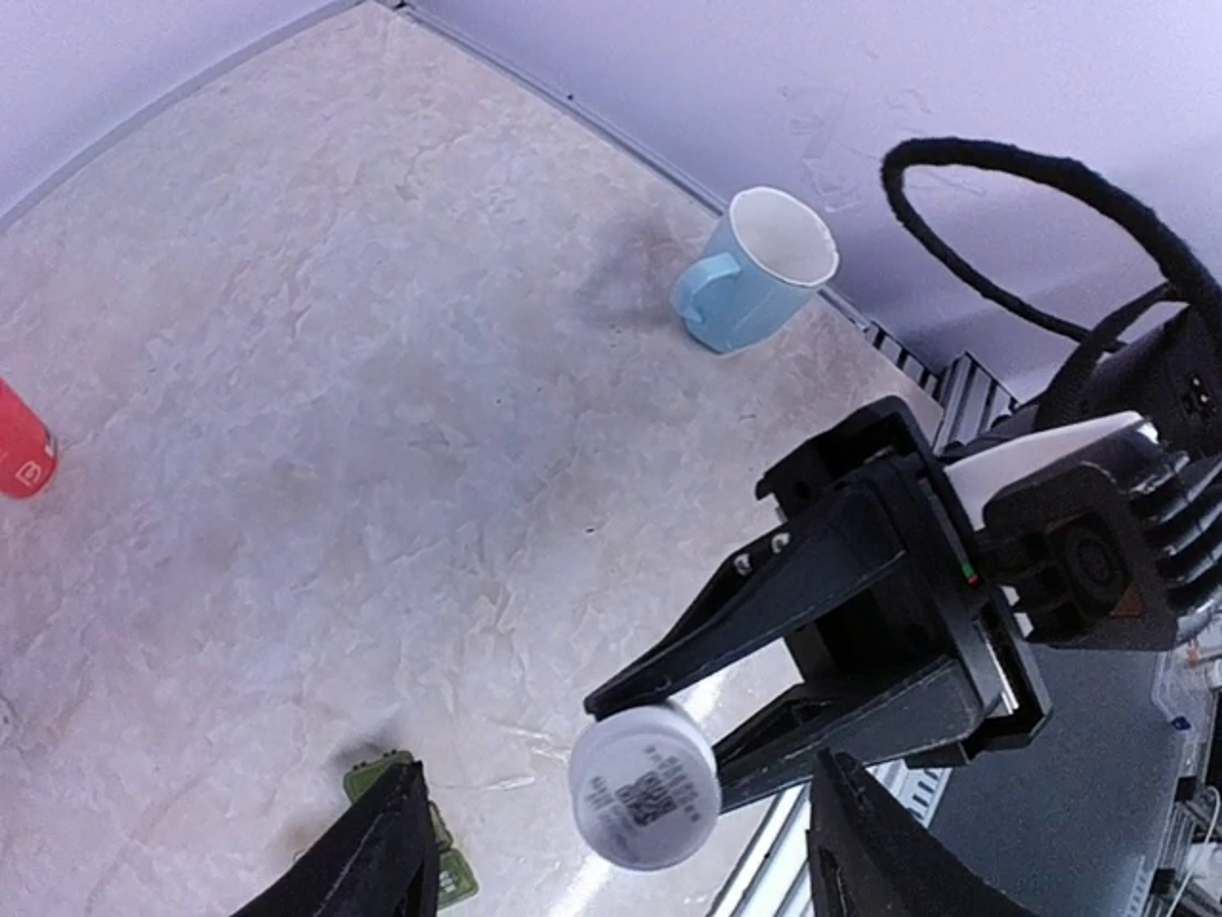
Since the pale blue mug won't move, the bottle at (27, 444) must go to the right in the image to meet it.
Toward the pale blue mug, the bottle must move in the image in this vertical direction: up.
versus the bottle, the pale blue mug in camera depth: farther
